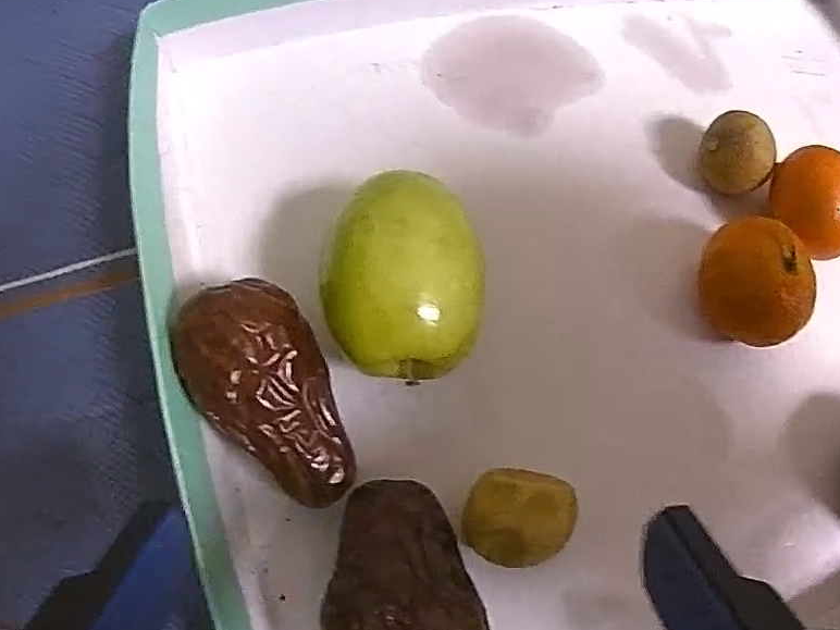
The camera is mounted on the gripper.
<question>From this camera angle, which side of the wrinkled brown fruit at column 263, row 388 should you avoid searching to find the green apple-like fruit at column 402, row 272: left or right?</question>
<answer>left</answer>
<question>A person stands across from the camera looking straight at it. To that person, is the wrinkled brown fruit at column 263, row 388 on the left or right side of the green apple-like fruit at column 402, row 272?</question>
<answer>right</answer>
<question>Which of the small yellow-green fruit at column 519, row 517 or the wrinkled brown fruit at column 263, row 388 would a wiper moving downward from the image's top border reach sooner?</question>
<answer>the wrinkled brown fruit</answer>
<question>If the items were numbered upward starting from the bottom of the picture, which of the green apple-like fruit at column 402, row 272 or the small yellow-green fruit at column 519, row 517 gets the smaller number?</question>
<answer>the small yellow-green fruit</answer>
